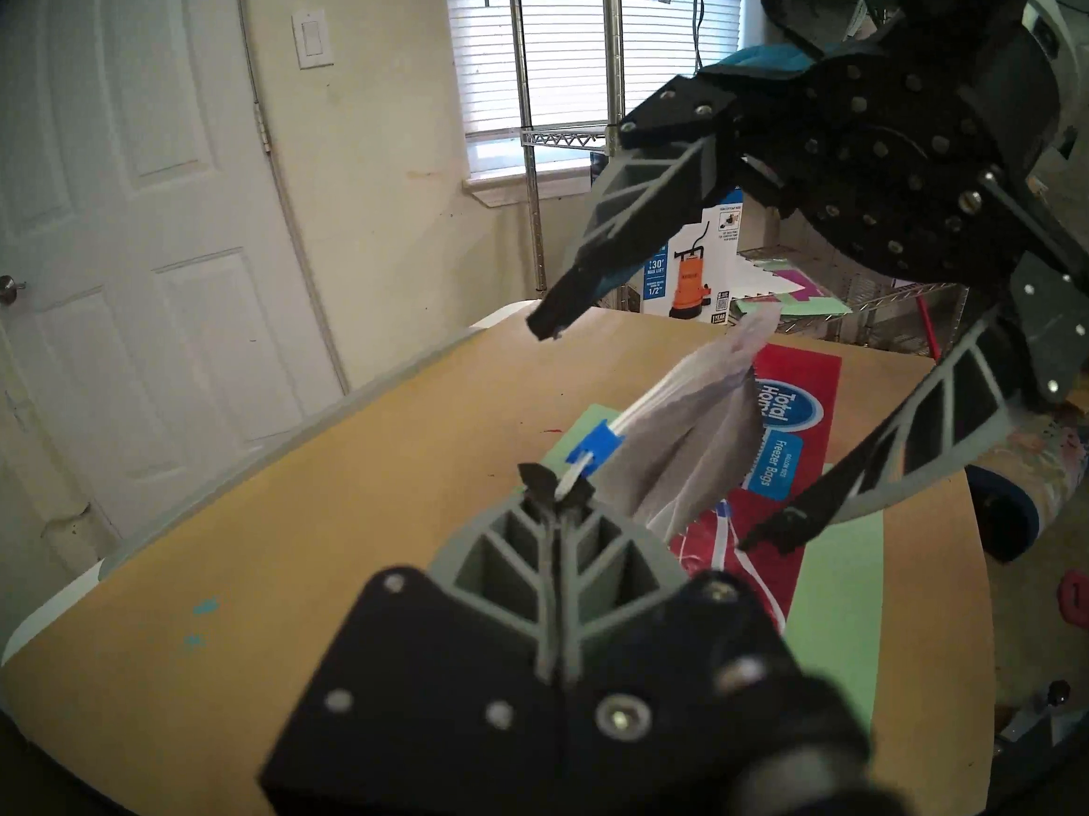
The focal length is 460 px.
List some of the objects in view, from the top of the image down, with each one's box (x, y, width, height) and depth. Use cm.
- white light switch: [292, 9, 42, 60]; 80.4 cm
- blue and white pump box: [642, 189, 101, 135]; 82.6 cm
- metal wire shelf: [740, 245, 216, 68]; 114.4 cm
- green paper sheet: [735, 293, 116, 24]; 90.3 cm
- red freezer bag box: [670, 345, 171, 288]; 38.0 cm
- green paper sheet: [542, 405, 342, 326]; 19.3 cm

